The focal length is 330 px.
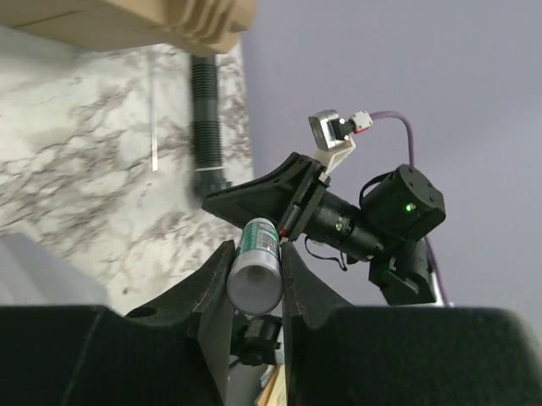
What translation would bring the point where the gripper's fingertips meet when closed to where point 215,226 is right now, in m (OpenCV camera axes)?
(-0.113, 0.021, 0.533)

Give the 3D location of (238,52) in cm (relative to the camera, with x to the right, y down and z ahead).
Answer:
(-8.2, -35.7, 75.9)

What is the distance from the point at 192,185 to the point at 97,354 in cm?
58.9

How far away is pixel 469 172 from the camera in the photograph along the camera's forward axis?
2.300ft

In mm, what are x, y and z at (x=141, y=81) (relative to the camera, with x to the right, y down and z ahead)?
(-193, -182, 479)

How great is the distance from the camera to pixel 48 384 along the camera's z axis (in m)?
0.029

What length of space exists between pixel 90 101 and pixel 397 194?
37.4 cm

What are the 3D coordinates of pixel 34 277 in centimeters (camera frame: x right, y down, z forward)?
(-25.0, 7.3, 34.2)

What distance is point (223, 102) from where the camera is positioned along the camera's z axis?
704 millimetres

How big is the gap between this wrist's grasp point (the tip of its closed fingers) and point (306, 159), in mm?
214

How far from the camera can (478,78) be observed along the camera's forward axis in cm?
65.0

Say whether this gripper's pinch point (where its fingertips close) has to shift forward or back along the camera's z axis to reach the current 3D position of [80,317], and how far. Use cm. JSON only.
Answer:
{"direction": "back", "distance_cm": 11.7}

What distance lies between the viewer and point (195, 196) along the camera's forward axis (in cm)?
61.2

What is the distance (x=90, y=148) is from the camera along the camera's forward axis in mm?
402

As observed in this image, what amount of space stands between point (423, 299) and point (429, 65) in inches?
20.07

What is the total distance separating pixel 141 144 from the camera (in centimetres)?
48.3

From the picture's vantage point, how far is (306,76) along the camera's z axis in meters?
0.766

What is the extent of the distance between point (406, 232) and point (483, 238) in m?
0.485

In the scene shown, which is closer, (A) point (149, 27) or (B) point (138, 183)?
(A) point (149, 27)

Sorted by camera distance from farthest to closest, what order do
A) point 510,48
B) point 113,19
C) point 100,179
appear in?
point 510,48 → point 100,179 → point 113,19

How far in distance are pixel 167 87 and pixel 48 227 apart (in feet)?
0.945

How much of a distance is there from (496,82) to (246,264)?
0.739 metres

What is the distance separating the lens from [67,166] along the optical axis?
1.232ft

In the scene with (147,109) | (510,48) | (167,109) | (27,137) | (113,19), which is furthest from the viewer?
(510,48)

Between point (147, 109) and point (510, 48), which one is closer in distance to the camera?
point (147, 109)

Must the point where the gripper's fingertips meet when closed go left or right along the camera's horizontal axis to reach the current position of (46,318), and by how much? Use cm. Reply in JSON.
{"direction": "left", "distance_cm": 1.6}
